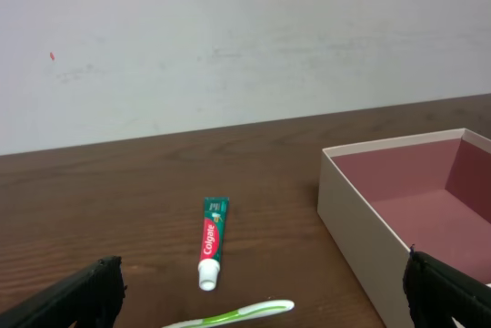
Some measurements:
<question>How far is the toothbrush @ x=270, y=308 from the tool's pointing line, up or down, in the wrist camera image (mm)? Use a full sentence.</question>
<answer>The up/down offset of the toothbrush @ x=270, y=308 from the tool axis, in the gripper's own frame, is 155 mm down.</answer>
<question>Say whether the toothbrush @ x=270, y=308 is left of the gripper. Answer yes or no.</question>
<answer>no</answer>
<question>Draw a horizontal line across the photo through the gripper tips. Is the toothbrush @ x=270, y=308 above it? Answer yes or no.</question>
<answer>No.</answer>
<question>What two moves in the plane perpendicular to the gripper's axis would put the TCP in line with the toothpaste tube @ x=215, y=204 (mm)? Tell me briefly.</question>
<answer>It's 54 mm left and 141 mm down.</answer>
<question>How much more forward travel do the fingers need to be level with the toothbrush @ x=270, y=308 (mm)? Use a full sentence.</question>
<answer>The gripper's remaining advance to be level with the toothbrush @ x=270, y=308 is 106 mm.</answer>
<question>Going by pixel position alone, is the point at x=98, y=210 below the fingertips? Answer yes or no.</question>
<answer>No.</answer>
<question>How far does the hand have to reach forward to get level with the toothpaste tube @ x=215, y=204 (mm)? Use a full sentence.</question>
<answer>To be level with the toothpaste tube @ x=215, y=204, the gripper must still advance 248 mm.</answer>
